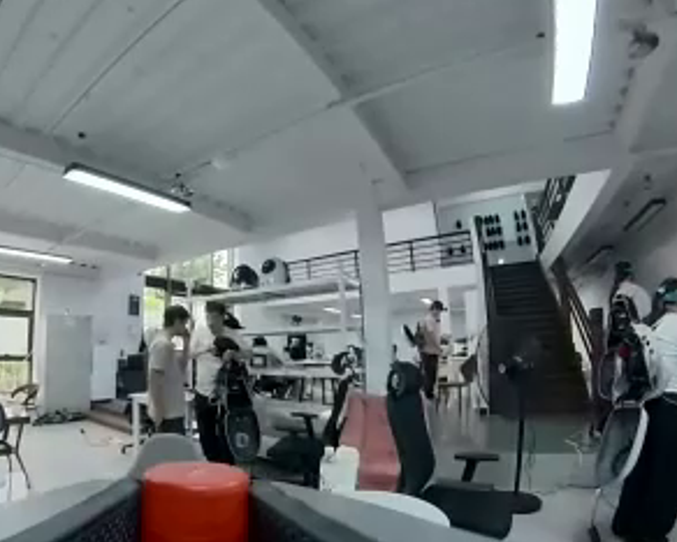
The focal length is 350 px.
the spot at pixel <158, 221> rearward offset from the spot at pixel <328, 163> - 0.79 meters
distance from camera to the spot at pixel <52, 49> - 1.40 meters
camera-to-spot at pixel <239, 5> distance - 1.57 meters
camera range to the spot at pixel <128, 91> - 1.93 meters
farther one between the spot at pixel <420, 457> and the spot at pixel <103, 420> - The spot at pixel <103, 420>
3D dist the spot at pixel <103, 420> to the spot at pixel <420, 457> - 5.22 meters
